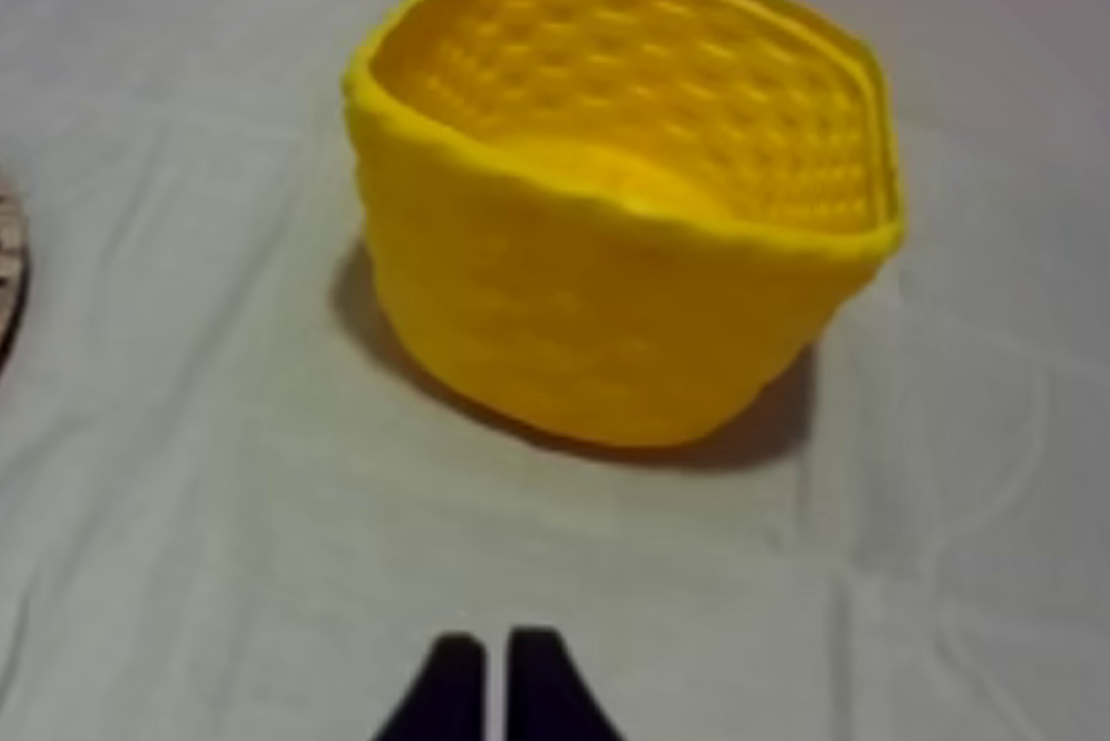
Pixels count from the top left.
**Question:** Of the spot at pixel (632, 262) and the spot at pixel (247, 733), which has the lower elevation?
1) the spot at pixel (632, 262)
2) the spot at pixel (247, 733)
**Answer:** 2)

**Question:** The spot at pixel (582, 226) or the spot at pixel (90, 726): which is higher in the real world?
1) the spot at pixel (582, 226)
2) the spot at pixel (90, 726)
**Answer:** 1)

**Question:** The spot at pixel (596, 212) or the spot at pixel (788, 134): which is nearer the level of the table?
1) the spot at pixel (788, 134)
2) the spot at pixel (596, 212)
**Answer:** 1)

